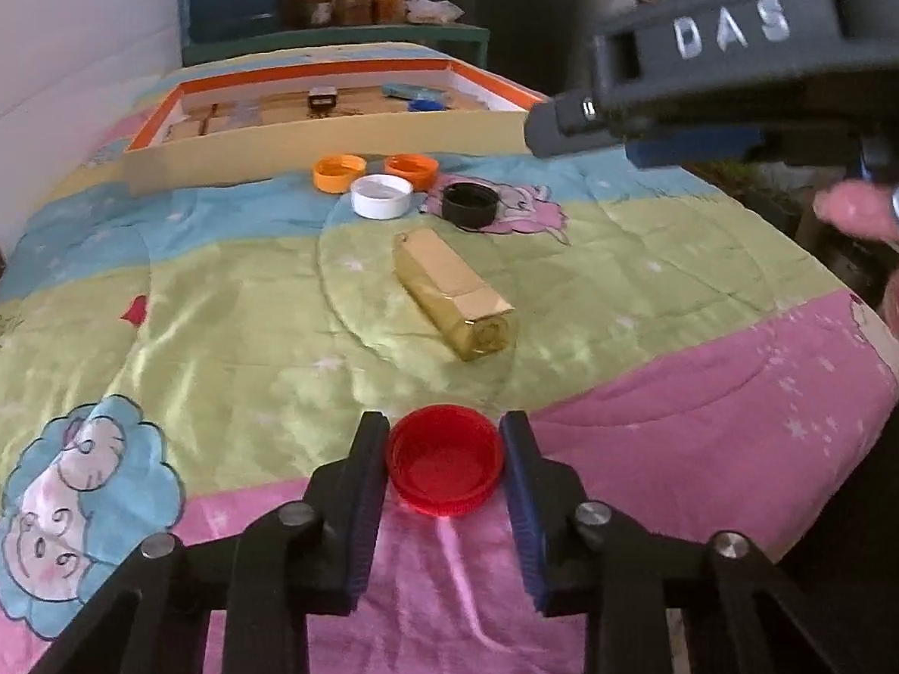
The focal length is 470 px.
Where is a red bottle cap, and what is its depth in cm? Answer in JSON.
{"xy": [445, 450], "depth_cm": 12.1}
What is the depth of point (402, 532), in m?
0.107
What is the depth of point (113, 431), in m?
0.116
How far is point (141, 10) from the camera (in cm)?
49.9
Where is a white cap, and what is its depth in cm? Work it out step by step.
Pixel: (377, 197)
Edge pixels: (351, 197), (411, 197)
Span in the image = 411 - 351 = 60 px
True span ~ 3.0 cm
Distance from the camera = focal length * true span / span in the image = 470 * 3.0 / 60 = 23.5 cm
